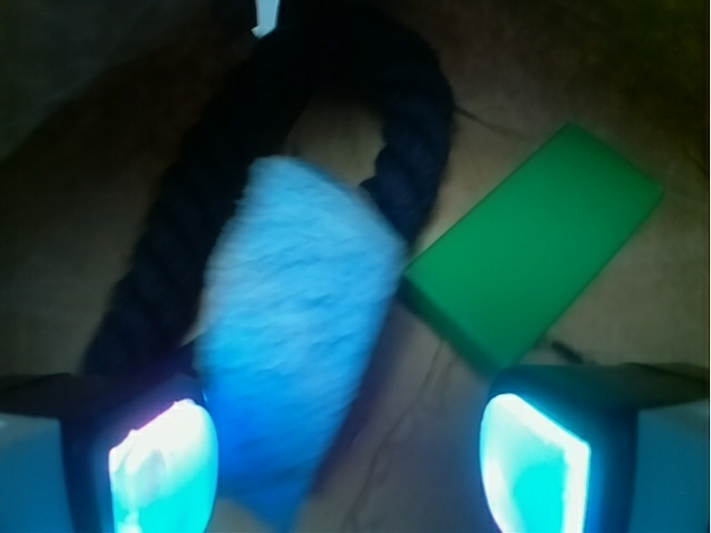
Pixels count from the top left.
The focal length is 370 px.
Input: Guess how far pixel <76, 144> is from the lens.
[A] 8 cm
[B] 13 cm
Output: A
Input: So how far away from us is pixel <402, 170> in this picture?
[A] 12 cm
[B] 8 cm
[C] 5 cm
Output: B
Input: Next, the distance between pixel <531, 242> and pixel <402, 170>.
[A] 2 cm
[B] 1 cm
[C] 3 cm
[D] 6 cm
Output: C
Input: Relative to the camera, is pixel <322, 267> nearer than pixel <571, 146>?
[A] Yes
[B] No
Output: A
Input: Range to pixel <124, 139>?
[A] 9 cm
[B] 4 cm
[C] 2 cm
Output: A
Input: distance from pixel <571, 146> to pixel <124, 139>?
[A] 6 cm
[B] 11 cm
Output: B
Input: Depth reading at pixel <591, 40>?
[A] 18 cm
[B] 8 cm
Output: B
